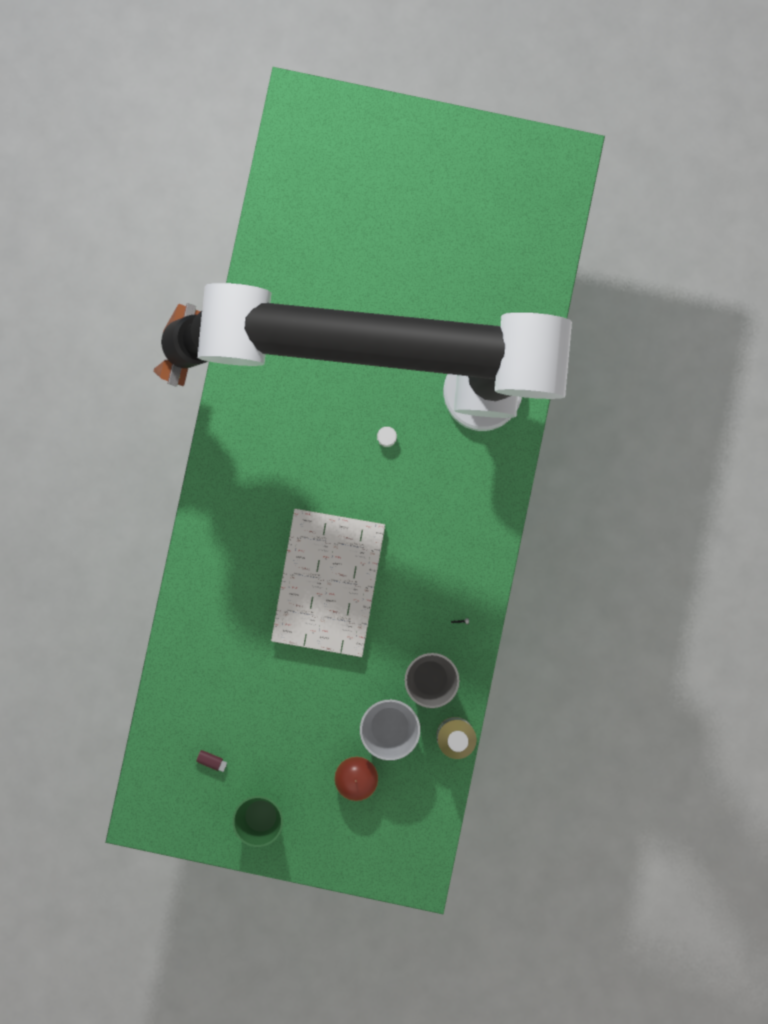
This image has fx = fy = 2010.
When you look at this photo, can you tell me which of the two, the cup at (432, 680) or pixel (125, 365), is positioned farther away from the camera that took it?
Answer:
pixel (125, 365)
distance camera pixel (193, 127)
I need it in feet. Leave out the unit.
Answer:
12.7
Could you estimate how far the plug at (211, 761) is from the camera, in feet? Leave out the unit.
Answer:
10.3
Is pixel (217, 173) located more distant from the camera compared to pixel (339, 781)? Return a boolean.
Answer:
true
